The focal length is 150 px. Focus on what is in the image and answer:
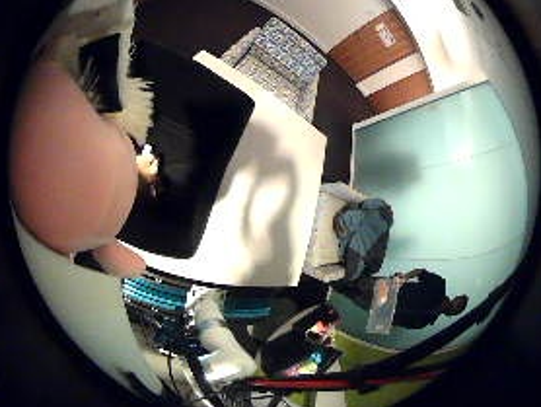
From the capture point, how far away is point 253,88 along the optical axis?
515mm

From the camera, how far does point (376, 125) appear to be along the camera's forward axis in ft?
6.48

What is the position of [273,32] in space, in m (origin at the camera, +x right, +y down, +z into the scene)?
(0.014, -1.282, 0.623)

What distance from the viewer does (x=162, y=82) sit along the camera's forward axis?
205mm

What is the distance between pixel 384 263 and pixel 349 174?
1.52 m

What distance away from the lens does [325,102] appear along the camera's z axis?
2.08 metres

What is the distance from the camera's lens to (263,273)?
22.35 inches

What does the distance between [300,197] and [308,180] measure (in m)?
0.10

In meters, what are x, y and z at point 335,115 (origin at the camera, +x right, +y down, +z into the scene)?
(1.210, -1.539, 2.201)

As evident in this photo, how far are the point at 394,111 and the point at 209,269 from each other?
3.04 m

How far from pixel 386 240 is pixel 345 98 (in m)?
3.02

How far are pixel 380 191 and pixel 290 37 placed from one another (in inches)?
86.93

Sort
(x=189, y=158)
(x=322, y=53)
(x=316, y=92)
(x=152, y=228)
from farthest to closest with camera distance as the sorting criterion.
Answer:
(x=322, y=53)
(x=316, y=92)
(x=189, y=158)
(x=152, y=228)

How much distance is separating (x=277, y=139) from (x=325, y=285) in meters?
2.11

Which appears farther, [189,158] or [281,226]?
[281,226]

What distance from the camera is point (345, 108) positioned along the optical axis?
95.62 inches

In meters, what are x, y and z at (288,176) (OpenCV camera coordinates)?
(0.080, -0.115, 0.623)

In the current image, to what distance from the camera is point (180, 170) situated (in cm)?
39.4

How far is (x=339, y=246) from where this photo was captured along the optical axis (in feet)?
4.41

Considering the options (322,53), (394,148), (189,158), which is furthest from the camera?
(322,53)

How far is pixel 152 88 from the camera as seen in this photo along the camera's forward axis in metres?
0.23

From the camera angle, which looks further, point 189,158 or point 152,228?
point 189,158

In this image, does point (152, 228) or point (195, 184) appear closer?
point (152, 228)
